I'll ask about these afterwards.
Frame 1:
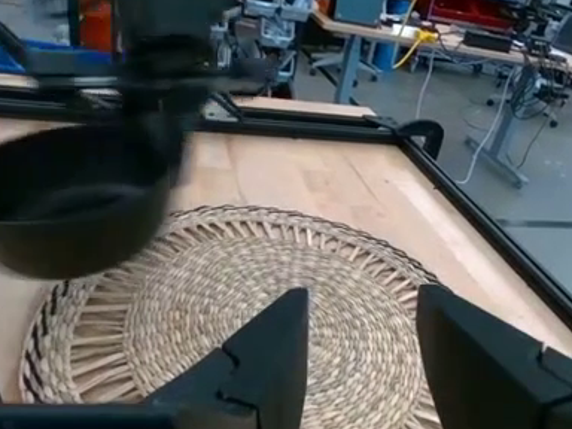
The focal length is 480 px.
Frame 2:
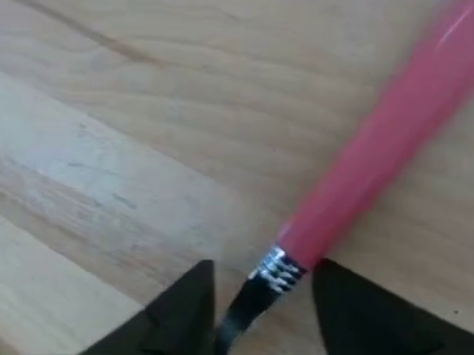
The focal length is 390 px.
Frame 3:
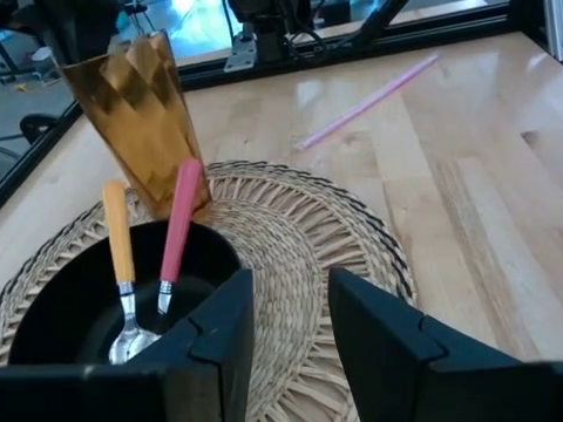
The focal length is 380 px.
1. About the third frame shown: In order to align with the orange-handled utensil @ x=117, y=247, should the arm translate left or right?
left
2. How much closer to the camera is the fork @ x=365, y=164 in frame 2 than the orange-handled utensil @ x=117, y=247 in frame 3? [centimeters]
19.5 centimetres
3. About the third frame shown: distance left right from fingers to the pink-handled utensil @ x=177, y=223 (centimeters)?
left: 6.7 centimetres
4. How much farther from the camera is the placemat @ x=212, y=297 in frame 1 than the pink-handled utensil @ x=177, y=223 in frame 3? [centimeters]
13.9 centimetres
